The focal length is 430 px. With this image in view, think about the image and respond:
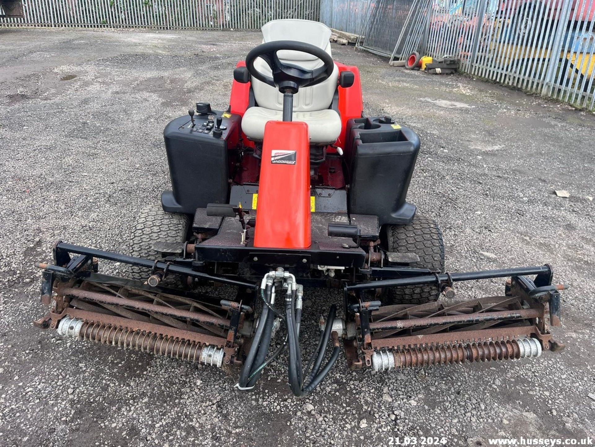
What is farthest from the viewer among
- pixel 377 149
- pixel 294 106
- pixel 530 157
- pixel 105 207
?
pixel 530 157

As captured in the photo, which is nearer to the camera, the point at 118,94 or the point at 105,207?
the point at 105,207

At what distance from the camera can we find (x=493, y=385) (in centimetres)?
234

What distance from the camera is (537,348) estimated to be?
7.04 feet

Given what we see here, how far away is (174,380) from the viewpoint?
2.28m

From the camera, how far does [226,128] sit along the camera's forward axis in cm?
275

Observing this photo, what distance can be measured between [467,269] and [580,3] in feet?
23.4

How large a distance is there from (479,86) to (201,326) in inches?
338

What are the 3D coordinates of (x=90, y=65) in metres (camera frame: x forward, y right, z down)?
(8.97, -4.28, -3.25)

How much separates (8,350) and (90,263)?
703 millimetres

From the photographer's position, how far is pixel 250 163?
10.3 ft

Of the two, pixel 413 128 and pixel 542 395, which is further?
pixel 413 128

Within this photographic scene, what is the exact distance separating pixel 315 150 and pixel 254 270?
1.23 meters

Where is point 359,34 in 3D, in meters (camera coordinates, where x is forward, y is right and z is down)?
(13.46, 1.93, -5.83)

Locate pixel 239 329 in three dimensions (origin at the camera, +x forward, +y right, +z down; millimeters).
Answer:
(2113, -283, 516)

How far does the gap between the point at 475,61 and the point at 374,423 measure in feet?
30.6

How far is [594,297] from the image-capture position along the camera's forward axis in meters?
3.08

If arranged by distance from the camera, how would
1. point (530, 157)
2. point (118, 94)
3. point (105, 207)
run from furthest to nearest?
point (118, 94) > point (530, 157) > point (105, 207)

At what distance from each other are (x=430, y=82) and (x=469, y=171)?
479 cm

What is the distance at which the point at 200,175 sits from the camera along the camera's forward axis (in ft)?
8.66

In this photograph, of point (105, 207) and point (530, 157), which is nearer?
point (105, 207)

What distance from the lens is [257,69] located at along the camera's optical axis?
3.49 metres

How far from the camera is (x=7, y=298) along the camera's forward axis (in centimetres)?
283
